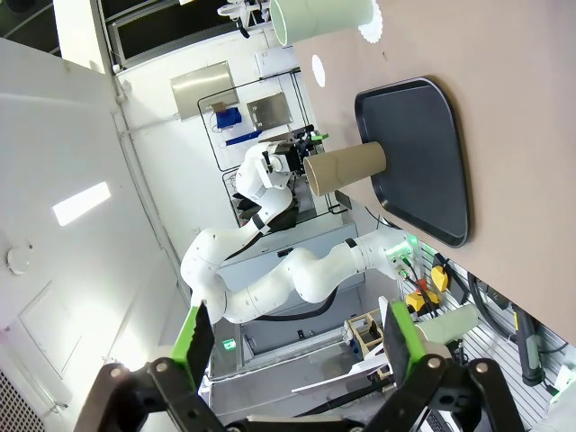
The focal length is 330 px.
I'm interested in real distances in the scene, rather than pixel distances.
**What's the as-the-crow-flies distance from pixel [82, 326] to pixel [417, 218]? A rough figure will do.**
2.8 metres

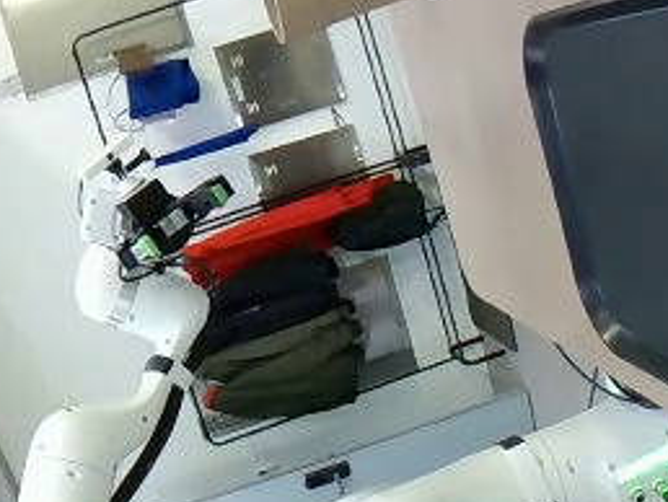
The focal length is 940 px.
**What's the as-the-crow-flies distance from pixel [16, 296] to pixel [63, 355]? A rough figure will do.**
0.4 metres

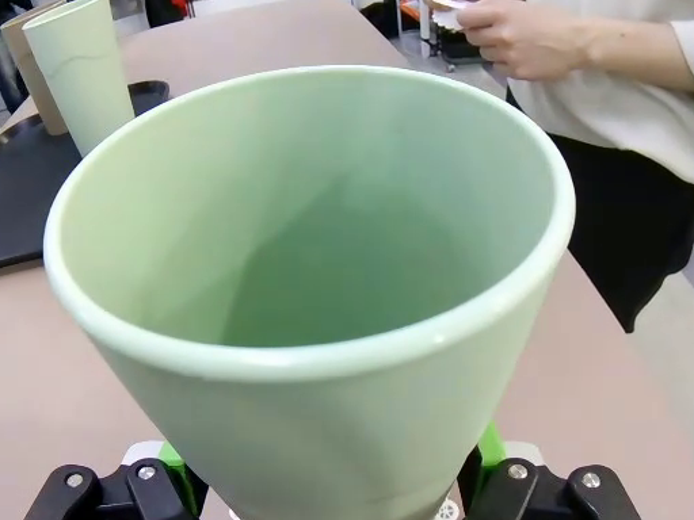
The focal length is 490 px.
**What's the as-the-crow-flies distance from pixel [678, 178] to pixel [351, 54]? A rough figure will do.**
0.4 metres

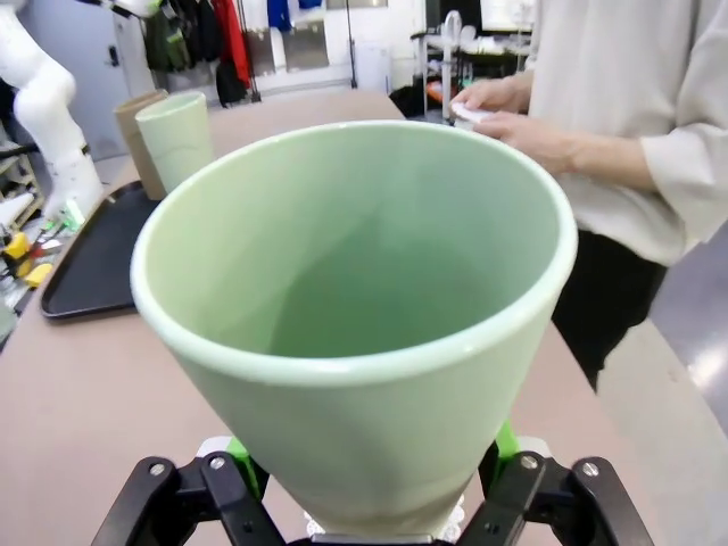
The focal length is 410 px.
**What's the as-the-crow-flies distance from pixel [416, 189] to pixel [83, 155]? A rough figure will do.**
0.9 metres

